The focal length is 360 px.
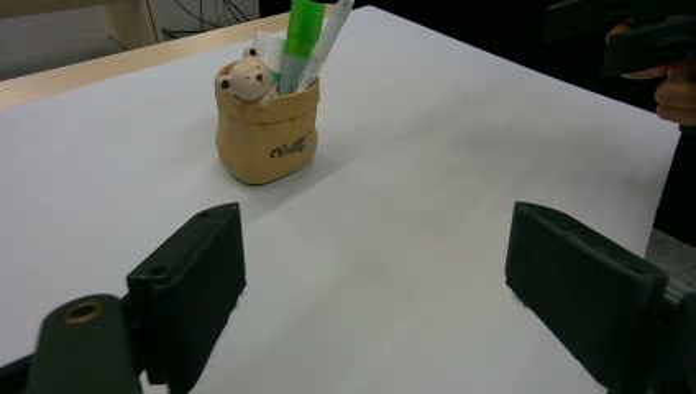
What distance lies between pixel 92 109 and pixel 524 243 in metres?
0.394

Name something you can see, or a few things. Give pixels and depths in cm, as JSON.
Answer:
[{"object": "white pen", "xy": [329, 41], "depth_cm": 25.4}, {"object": "small tan sack-shaped pen pot", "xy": [268, 137], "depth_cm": 26.3}, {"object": "green marker", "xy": [299, 38], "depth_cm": 26.1}]

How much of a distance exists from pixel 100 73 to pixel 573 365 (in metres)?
0.542

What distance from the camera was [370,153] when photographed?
341 millimetres

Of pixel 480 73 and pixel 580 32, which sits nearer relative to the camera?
pixel 580 32

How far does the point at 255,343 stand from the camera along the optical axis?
203 millimetres

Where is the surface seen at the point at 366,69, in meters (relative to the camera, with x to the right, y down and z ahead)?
(0.025, -0.167, 0.465)

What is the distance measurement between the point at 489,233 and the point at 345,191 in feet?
0.400

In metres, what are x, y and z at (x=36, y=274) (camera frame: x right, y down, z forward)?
(-0.191, 0.048, 0.217)

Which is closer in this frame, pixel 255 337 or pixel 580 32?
pixel 255 337

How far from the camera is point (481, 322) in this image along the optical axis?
0.753 ft

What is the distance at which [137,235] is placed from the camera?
0.805 feet

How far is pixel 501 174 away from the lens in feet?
1.122

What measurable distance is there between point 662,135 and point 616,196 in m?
0.170

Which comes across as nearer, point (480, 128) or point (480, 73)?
point (480, 128)

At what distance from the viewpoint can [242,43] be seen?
1.574ft

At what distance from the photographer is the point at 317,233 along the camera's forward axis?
0.869 ft

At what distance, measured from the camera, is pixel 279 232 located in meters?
0.262
